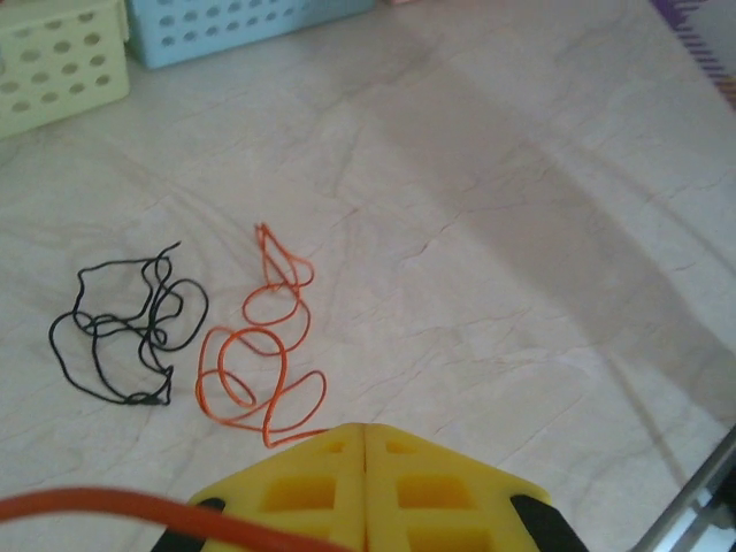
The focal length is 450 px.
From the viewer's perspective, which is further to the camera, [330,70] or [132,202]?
[330,70]

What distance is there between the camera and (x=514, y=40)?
41.8 cm

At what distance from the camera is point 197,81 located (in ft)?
0.982

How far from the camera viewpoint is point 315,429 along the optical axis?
251 mm

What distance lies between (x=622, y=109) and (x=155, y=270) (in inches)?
17.40

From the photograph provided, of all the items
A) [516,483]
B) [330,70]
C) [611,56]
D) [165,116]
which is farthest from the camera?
[611,56]

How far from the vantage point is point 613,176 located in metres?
0.398

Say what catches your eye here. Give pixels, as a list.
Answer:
- blurred orange strand [104,506]
- black cable [127,328]
- looped orange cable [259,362]

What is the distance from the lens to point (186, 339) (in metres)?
0.245

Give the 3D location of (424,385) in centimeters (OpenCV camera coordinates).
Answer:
(3.9, 6.7, 27.9)

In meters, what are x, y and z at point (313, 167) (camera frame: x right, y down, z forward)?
(-0.032, -0.074, 0.305)

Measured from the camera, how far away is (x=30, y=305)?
22.7 centimetres

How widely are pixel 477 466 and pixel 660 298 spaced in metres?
0.372

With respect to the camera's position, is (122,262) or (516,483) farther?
(122,262)

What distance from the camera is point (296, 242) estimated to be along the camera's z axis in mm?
284

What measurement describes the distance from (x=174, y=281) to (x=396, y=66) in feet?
0.793

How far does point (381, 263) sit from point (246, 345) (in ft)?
0.330

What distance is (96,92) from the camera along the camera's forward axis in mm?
258
